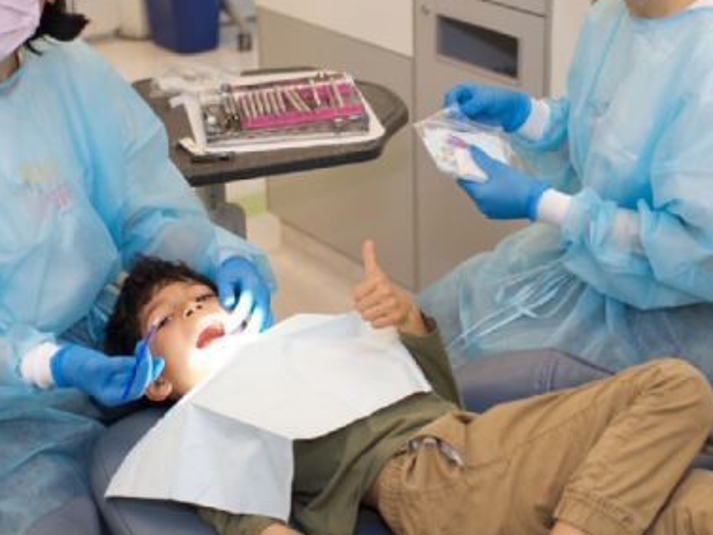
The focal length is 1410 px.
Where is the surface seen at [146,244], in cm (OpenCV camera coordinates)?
(-33, -4, 222)

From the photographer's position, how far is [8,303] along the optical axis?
2044 mm

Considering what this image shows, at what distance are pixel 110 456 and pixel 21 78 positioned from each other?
0.58 m

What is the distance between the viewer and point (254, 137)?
8.45 ft

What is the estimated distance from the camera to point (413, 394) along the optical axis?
1.98 m

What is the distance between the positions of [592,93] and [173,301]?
0.80m

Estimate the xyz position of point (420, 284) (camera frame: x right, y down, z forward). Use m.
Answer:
(0.16, 0.04, 3.62)

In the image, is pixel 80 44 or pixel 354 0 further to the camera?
pixel 354 0

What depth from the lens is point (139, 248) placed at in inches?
88.0

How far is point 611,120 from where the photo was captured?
7.27 ft

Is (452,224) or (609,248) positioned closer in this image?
(609,248)

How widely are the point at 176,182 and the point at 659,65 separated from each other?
31.1 inches

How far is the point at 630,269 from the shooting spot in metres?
2.11

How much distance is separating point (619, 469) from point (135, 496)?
2.01 feet

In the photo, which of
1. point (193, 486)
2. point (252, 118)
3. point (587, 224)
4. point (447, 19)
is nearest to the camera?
point (193, 486)

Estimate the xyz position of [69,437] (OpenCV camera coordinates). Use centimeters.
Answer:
(-42, 25, 207)

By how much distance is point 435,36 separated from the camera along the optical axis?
130 inches

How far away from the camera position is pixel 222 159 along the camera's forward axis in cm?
253

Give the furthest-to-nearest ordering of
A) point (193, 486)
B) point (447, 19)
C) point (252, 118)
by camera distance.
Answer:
point (447, 19)
point (252, 118)
point (193, 486)

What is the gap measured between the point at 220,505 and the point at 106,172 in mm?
647

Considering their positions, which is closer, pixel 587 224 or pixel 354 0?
pixel 587 224

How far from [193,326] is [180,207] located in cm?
31

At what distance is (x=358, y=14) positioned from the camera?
11.5 ft
